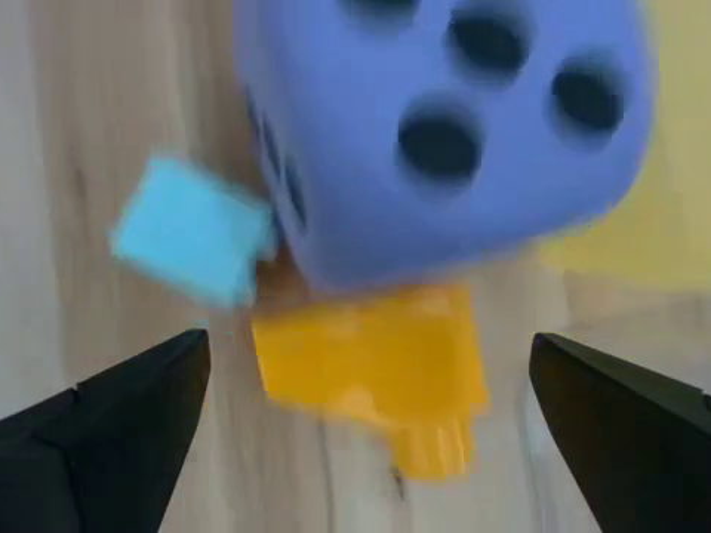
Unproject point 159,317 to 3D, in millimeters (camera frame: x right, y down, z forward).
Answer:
(-63, 16, 151)

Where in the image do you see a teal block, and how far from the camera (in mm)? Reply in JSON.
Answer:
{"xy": [196, 228], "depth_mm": 141}

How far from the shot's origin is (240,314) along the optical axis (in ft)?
0.517

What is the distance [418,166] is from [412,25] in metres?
0.027

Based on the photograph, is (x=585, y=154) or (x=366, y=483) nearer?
(x=585, y=154)

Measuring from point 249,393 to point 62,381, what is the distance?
0.058 metres

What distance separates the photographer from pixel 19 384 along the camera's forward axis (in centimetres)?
14.1

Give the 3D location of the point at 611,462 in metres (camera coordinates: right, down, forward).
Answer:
(0.043, 0.033, 0.084)

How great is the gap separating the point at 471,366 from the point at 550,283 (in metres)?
0.060

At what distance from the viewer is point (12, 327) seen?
0.141 m

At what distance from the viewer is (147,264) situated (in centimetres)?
13.7

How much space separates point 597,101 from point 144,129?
0.130 meters

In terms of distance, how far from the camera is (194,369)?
9.5 cm

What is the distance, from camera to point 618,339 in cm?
19.0

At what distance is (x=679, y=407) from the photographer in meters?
0.072

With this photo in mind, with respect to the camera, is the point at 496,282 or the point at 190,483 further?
the point at 496,282

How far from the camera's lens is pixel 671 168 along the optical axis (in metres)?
0.200

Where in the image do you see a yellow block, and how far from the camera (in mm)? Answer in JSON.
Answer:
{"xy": [372, 363], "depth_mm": 138}
